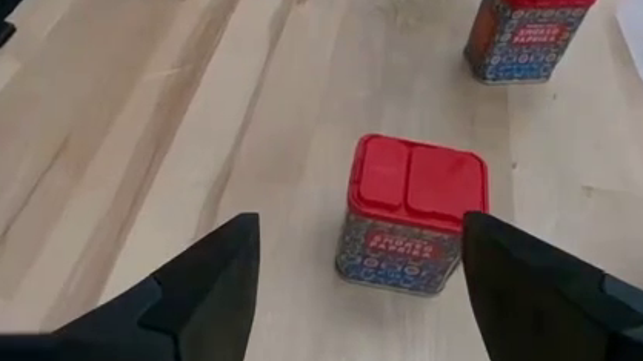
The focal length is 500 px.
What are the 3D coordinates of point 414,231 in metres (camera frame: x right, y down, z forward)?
(0.043, 0.023, 0.237)

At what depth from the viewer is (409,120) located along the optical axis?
1.202 feet

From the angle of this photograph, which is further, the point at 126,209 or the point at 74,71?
the point at 74,71

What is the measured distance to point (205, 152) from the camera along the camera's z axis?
0.338 meters

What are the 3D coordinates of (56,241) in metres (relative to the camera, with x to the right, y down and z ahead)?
(-0.158, 0.036, 0.295)

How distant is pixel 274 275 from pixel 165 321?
234 mm

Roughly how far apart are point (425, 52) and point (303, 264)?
0.216m

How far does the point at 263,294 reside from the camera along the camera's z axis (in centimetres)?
28.6

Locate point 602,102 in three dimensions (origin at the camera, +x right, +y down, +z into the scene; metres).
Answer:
(0.220, -0.062, 0.391)

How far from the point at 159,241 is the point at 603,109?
340mm

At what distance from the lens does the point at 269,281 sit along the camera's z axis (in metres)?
0.290

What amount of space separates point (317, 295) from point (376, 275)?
0.116 ft

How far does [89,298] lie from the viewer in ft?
0.909

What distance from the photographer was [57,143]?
0.334m

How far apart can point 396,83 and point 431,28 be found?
8.1cm

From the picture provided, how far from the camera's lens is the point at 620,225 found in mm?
327

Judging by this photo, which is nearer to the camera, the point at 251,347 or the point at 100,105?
the point at 251,347

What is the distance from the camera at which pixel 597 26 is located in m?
0.446

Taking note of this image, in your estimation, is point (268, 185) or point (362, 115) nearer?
point (268, 185)

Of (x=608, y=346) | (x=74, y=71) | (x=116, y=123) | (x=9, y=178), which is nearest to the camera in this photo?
(x=608, y=346)

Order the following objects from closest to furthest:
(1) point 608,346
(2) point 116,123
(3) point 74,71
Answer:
(1) point 608,346 < (2) point 116,123 < (3) point 74,71

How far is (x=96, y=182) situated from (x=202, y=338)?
28.2 centimetres

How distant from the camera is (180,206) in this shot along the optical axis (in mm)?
314
